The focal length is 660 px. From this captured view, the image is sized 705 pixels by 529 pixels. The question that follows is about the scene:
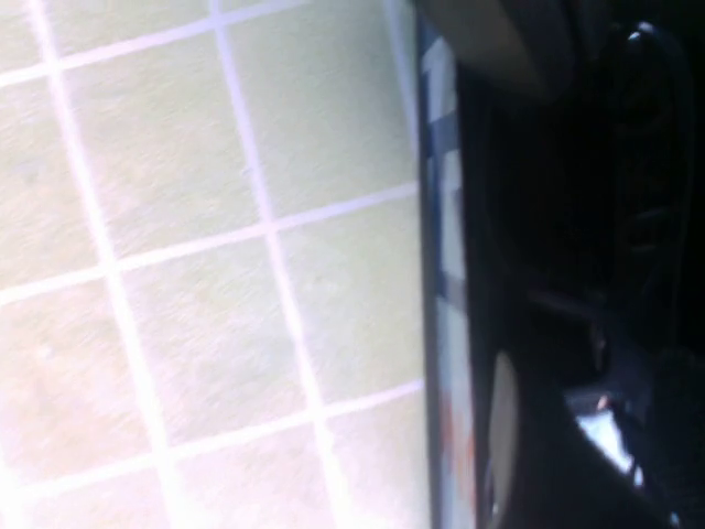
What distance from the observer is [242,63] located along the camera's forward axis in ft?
0.509

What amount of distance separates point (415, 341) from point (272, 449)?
1.77 inches

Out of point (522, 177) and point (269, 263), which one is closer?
point (522, 177)

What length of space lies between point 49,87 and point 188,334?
0.066m

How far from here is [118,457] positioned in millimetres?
165

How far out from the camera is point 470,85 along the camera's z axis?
0.406 feet

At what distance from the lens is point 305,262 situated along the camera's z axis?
0.526 feet

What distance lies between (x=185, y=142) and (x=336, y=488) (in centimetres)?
9.3

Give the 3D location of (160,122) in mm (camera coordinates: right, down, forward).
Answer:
(-43, -35, 156)

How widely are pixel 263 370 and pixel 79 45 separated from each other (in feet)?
0.286

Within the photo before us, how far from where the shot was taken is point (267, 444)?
16.6 centimetres

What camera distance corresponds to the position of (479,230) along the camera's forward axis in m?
0.126

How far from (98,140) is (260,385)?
7.0 centimetres

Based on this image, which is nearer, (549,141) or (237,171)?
(549,141)

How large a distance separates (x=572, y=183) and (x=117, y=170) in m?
0.102

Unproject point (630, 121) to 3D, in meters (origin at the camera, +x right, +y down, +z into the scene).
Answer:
(0.057, -0.030, 0.132)

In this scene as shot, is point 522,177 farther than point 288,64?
No

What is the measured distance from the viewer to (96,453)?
0.165 metres

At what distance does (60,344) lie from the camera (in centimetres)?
16.2

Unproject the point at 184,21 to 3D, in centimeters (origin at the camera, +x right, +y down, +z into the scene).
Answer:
(-3.6, -5.8, 15.4)

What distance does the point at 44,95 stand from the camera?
15.4 centimetres
